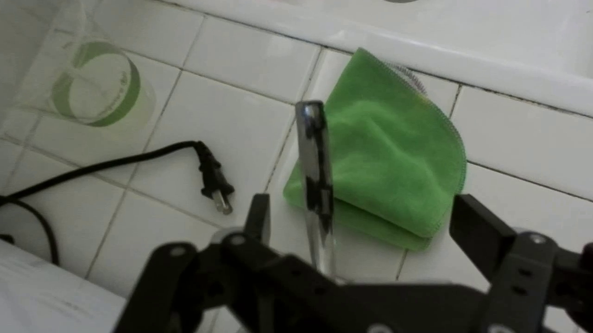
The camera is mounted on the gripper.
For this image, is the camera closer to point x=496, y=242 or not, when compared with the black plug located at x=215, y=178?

yes

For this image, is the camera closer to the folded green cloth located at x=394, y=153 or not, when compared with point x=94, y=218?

yes

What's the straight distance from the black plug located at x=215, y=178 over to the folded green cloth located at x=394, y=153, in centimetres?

Roughly 13.2 cm.

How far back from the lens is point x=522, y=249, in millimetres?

Somewhere near 106 mm.

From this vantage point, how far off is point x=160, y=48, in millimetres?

307 mm from the camera.

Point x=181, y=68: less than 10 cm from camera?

no

